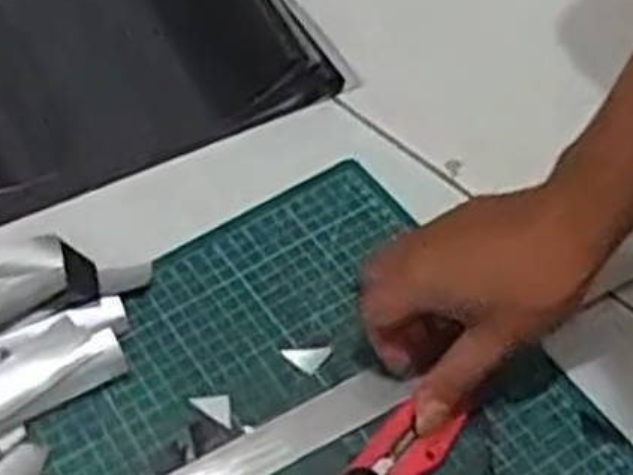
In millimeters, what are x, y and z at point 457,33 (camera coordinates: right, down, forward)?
(104, -150, 784)

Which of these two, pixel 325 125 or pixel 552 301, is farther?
pixel 325 125

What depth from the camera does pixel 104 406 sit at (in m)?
0.57

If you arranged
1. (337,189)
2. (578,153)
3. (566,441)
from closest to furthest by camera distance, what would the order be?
(578,153) < (566,441) < (337,189)

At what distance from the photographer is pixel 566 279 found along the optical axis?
0.48 metres

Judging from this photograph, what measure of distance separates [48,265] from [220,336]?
121mm

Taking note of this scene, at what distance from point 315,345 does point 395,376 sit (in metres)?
0.05

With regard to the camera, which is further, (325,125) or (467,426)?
(325,125)

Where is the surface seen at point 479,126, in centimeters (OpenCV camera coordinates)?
(11.4, -7.8, 74.4)

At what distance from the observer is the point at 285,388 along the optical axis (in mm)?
569

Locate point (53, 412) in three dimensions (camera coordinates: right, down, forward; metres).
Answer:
(-0.141, 0.094, 0.565)

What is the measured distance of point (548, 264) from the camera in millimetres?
483

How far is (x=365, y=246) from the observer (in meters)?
0.63

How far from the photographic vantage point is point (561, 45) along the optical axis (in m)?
0.76

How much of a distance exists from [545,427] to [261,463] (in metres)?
0.15

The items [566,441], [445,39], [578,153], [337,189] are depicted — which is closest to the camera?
[578,153]

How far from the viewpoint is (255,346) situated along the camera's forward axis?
587 mm

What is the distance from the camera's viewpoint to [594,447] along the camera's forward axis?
1.782ft

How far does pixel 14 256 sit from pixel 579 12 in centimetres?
42.9

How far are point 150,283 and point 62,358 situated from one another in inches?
2.77

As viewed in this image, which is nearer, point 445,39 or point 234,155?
point 234,155

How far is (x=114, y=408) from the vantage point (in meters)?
0.57

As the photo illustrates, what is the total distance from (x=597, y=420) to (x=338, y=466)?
0.445 ft
